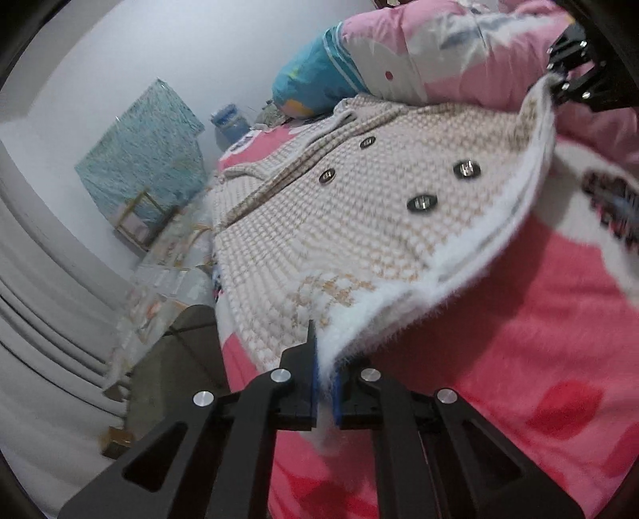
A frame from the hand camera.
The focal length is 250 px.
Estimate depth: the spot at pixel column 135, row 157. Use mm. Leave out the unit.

1635

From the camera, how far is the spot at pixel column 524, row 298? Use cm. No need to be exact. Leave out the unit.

11

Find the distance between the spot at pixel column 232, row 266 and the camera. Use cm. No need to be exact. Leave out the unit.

26

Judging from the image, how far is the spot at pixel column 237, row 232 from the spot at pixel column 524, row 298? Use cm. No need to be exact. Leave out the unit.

34

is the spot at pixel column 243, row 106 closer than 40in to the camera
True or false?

False

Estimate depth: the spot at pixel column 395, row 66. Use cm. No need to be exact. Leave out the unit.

31

